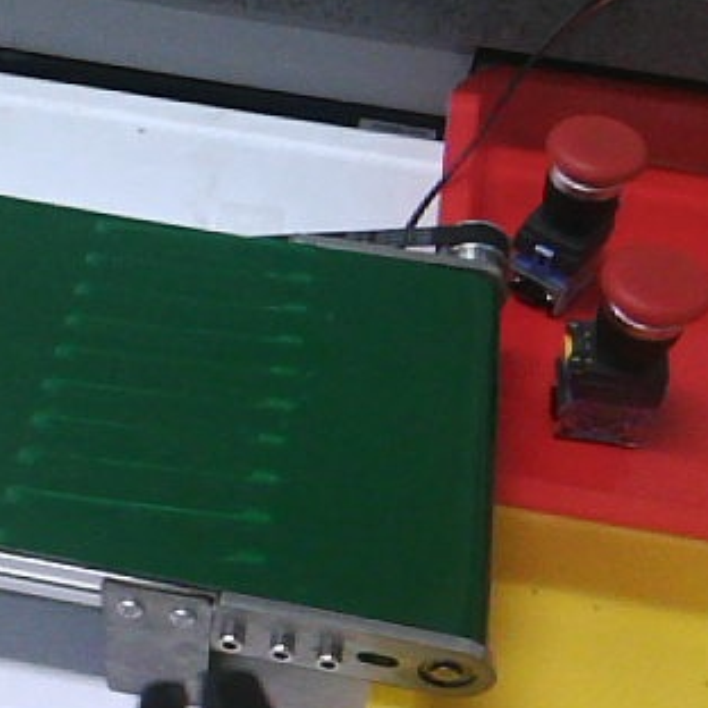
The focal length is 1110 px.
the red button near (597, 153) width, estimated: 1.4 inches
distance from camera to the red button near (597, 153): 16.9 inches
